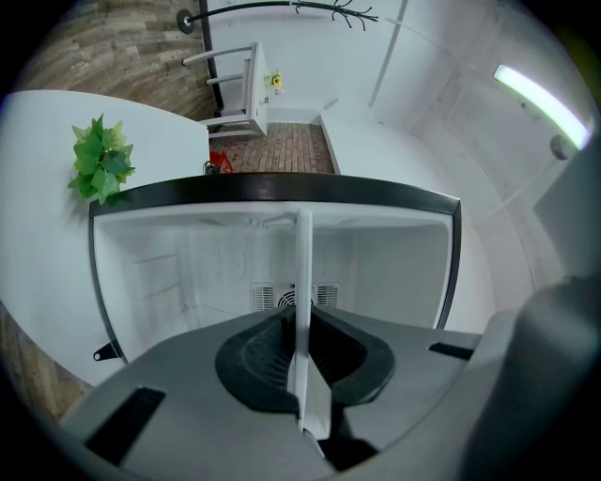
Distance, the spot at (x=302, y=268) to the spot at (x=269, y=162)? No need to be exact. Answer in a sentence.
Answer: I get 1.35 m.
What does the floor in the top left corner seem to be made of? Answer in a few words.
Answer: Wood or wood-look planks
I need to know which of the vent at (x=290, y=296) and the spot at (x=302, y=268) is farther from the camera. Answer in a sentence.
Answer: The vent sits farther back.
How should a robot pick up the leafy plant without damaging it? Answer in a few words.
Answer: Grip gently, avoid crushing leaves
Which lies at a shorter distance from the camera: the spot at (x=196, y=215) or the spot at (x=348, y=260)? Answer in a sentence.
Answer: The spot at (x=196, y=215) is closer to the camera.
Of the spot at (x=269, y=162) and the spot at (x=426, y=194), which has the smaller depth? Answer in a sentence.
Answer: The spot at (x=426, y=194) is closer to the camera.
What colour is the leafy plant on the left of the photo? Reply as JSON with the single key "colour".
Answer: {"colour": "green"}
